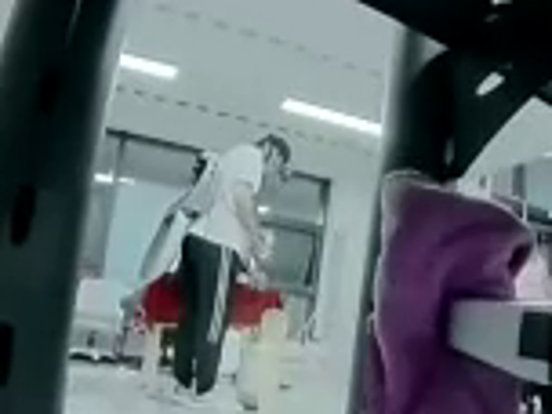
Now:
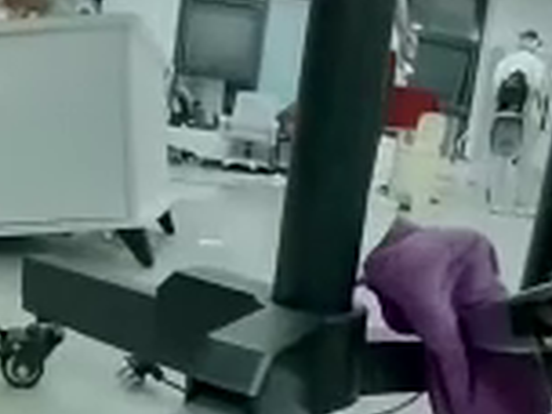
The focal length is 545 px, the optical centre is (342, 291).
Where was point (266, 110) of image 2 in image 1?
[111, 297]
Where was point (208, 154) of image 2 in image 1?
hidden
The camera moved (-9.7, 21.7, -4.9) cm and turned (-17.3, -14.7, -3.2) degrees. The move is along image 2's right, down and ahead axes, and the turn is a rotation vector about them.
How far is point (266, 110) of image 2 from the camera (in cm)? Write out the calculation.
In image 1: (111, 297)
Lens distortion: too large to triangulate
Depth ≈ 535.5 cm
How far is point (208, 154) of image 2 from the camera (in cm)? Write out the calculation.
In image 1: hidden, so can't triangulate
Depth ≈ 529.3 cm
